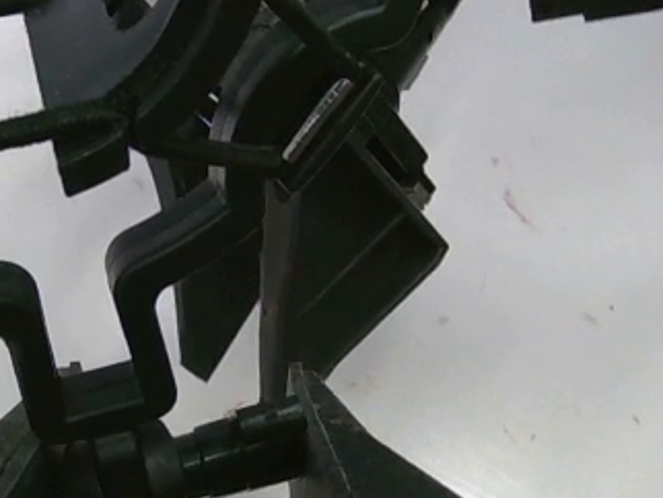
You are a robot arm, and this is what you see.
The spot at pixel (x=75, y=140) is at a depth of 8 centimetres.
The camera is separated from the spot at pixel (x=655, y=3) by 28 centimetres.
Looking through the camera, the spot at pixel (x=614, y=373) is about 50 centimetres away.
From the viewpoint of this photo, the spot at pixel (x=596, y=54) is 62 centimetres away.
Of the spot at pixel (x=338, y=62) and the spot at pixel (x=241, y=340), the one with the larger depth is the spot at pixel (x=241, y=340).
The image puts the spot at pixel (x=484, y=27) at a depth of 61 centimetres.
